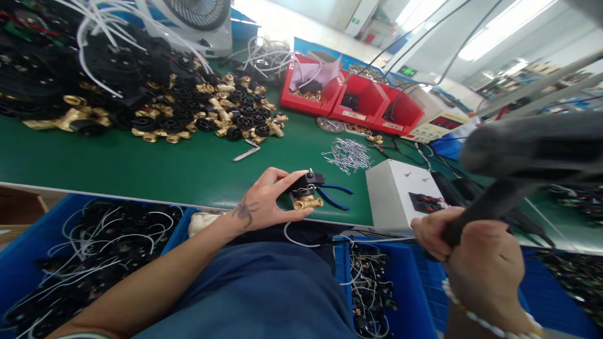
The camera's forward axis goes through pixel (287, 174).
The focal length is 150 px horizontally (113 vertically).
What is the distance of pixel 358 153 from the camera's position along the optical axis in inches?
17.26

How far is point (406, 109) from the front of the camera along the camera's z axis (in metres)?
0.544

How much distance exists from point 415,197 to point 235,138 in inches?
15.70

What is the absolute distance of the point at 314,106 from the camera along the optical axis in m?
0.443

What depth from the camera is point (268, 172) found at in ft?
0.730

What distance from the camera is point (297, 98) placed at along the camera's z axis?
42.7cm

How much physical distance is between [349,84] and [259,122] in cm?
47.9

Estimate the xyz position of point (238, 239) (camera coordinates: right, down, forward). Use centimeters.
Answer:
(-9.8, 17.4, 30.0)

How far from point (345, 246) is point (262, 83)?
1.005 metres

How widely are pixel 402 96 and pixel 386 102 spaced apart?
0.206 meters

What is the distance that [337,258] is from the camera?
2.518 feet

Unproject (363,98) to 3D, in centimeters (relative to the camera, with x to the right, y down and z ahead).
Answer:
(28.1, -37.5, 54.6)

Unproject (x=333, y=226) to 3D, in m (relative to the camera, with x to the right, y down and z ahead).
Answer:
(0.115, 0.169, 0.368)

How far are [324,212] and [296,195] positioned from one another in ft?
0.352

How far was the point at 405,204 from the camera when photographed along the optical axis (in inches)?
10.60

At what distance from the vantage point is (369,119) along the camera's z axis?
48.7 centimetres

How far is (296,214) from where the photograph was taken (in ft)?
0.685
